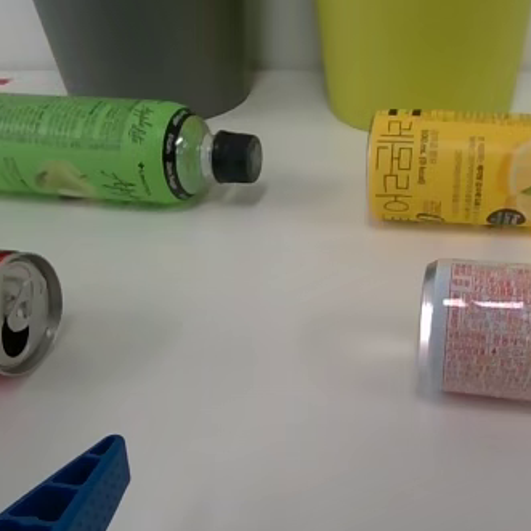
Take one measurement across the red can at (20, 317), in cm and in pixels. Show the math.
Actual size ≈ 5.3 cm
Endpoints: (20, 252), (20, 376)
Apparent size = 376 - 252 = 124 px
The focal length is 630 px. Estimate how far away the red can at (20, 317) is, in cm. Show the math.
Depth = focal length * actual size / apparent size = 630 * 5.3 / 124 = 26.9 cm
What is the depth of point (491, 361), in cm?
23.0
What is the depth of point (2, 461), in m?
0.23
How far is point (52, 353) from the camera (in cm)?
28.5
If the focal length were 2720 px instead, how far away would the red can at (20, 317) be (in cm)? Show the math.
Depth = focal length * actual size / apparent size = 2720 * 5.3 / 124 = 116.3 cm
